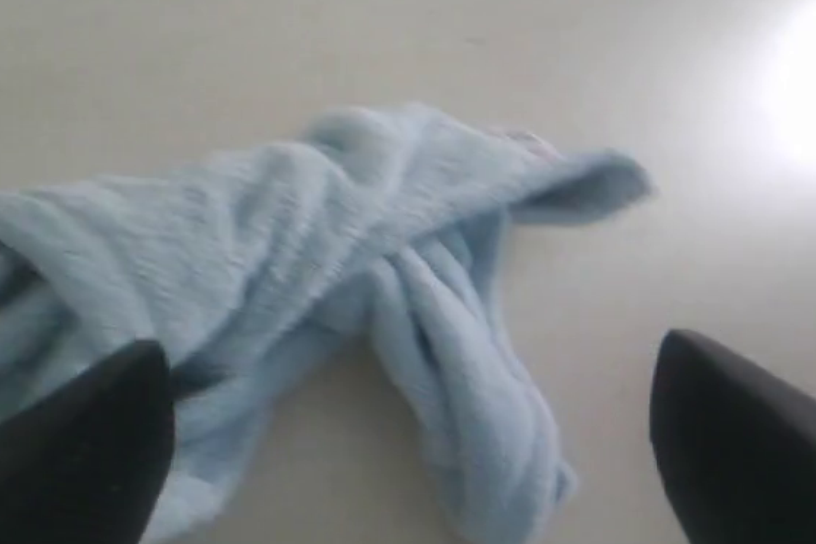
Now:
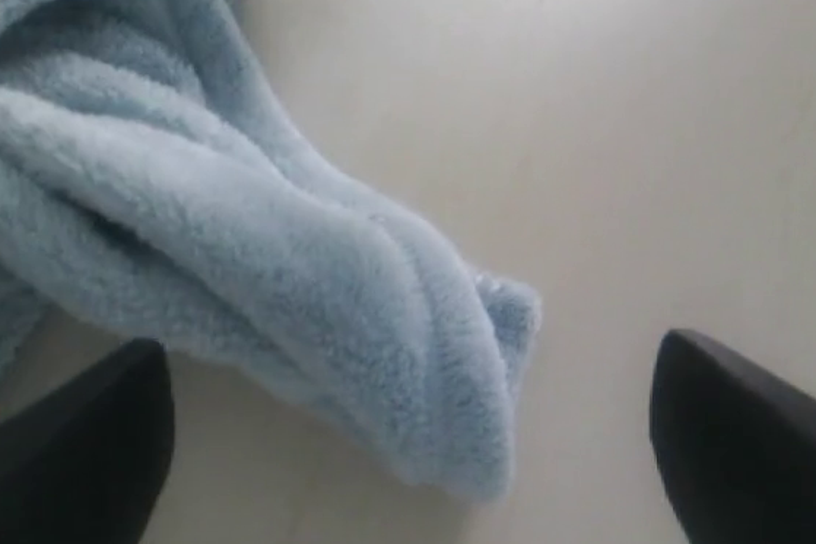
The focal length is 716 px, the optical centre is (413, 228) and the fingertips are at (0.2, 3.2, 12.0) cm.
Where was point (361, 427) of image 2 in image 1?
[464, 495]
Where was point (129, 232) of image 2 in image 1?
[430, 346]
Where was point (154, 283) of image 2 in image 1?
[425, 373]
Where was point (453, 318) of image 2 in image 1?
[540, 467]
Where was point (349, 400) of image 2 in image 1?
[470, 478]
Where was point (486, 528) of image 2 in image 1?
out of view
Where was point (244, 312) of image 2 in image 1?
[456, 412]
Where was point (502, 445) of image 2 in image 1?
[528, 543]
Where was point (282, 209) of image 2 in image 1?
[496, 370]
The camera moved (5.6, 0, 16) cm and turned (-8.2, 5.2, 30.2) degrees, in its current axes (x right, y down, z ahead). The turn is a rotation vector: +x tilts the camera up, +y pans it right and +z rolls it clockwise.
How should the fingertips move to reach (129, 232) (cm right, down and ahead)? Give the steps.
In image 1: (430, 346)
Lens distortion: small
Corrected for the turn = (430, 346) rotated by (8.2, -5.2, -30.2) degrees = (398, 239)
Parallax in x = 398 - 129 = 269 px
Pixels from centre = 398 - 413 = -15 px
Depth = (focal length × move right - pixels from centre × move ahead) / parallax = (716 × 5.6 - (-15) × 16) / 269 = (4009.6 - (-240)) / 269 = 4249.6 / 269 = 15.8 cm
Right of the camera = (x - centre x) × depth / focal length = (129 - 413) × 15.8 / 716 = -6.3 cm
Down from the camera = (y - centre y) × depth / focal length = (232 - 228) × 15.8 / 716 = 0.1 cm
Offset = (right, down, depth) - fingertips = (-6.3, 0.1, 15.8) - (0.2, 3.2, 12.0) = (-6.5, -3.1, 3.8) cm
Between the fingers? no
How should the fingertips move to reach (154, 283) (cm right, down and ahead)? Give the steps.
In image 1: (425, 373)
Lens distortion: small
Corrected for the turn = (425, 373) rotated by (8.2, -5.2, -30.2) degrees = (407, 265)
Parallax in x = 407 - 154 = 253 px
Pixels from centre = 407 - 413 = -6 px
Depth = (focal length × move right - pixels from centre × move ahead) / parallax = (716 × 5.6 - (-6) × 16) / 253 = (4009.6 - (-96)) / 253 = 4105.6 / 253 = 16.2 cm
Right of the camera = (x - centre x) × depth / focal length = (154 - 413) × 16.2 / 716 = -5.9 cm
Down from the camera = (y - centre y) × depth / focal length = (283 - 228) × 16.2 / 716 = 1.2 cm
Offset = (right, down, depth) - fingertips = (-5.9, 1.2, 16.2) - (0.2, 3.2, 12.0) = (-6.1, -2.0, 4.2) cm
Between the fingers? no
